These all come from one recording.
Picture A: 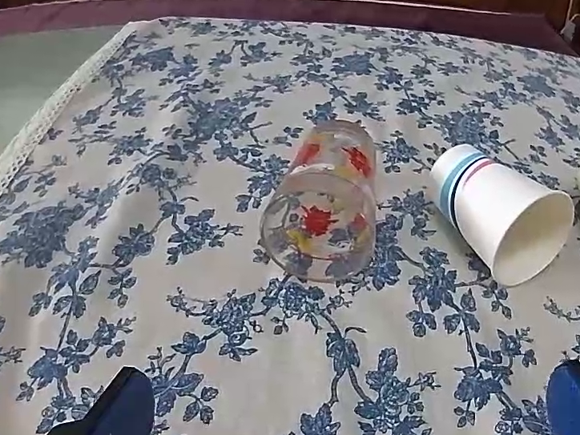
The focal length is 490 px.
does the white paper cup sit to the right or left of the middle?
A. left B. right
B.

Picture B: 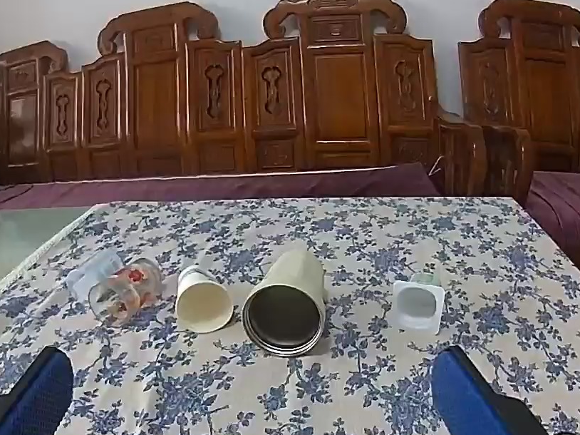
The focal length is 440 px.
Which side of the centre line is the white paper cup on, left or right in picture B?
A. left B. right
A.

